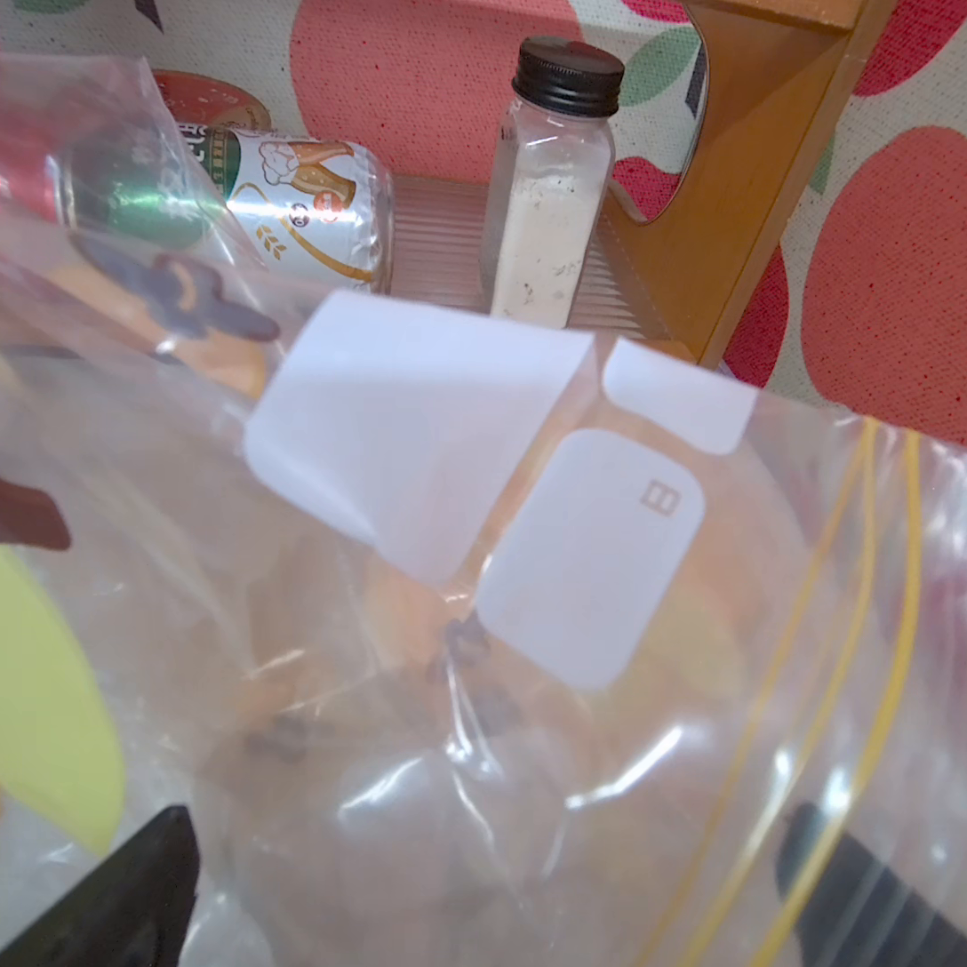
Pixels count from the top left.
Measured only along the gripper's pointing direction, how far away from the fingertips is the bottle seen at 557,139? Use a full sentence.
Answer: The forward distance from the fingertips along the tool axis to the bottle seen at 557,139 is 20.9 centimeters.
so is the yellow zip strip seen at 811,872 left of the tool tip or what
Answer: No
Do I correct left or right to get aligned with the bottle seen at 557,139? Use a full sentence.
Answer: To bring the tool in line with the bottle seen at 557,139, nudge it right.
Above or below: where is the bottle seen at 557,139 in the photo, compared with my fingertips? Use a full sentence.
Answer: The bottle seen at 557,139 appears above the fingertips in the photo.
